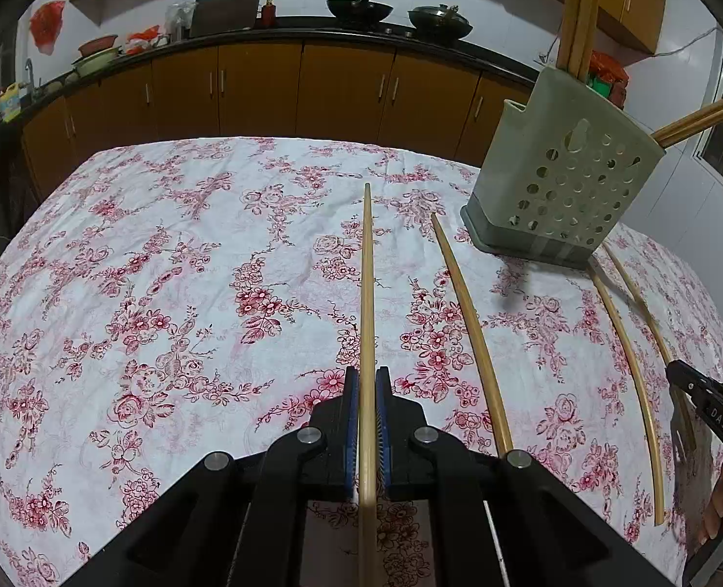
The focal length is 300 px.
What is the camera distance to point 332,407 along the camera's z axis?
0.091 m

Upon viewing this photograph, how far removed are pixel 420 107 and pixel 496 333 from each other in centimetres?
128.4

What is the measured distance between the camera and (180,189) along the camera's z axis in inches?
8.28

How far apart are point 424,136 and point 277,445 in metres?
1.417

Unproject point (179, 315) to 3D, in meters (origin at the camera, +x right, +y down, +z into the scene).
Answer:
(-0.095, 0.011, 0.136)

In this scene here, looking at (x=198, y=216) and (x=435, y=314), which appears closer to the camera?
(x=435, y=314)

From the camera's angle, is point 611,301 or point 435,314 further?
point 611,301

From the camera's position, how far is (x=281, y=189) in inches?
8.79

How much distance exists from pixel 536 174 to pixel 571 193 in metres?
0.037

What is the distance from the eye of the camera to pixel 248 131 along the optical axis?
118.0 cm

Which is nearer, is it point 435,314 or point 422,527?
point 422,527

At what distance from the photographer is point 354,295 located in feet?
0.537

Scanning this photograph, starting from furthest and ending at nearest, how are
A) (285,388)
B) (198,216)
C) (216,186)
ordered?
(216,186), (198,216), (285,388)

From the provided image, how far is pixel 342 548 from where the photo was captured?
82 millimetres

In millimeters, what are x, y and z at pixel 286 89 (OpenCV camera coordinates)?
(-325, -878, 1044)

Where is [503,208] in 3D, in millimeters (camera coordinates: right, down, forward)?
(98, -59, 185)

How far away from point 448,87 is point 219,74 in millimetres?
1000

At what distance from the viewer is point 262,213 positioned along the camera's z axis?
0.656ft

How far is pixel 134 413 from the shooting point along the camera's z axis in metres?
0.098

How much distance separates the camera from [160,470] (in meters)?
0.087

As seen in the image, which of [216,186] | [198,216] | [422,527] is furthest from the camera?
[216,186]

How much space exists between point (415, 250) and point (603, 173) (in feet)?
0.508

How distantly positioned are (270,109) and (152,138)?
26.77 inches
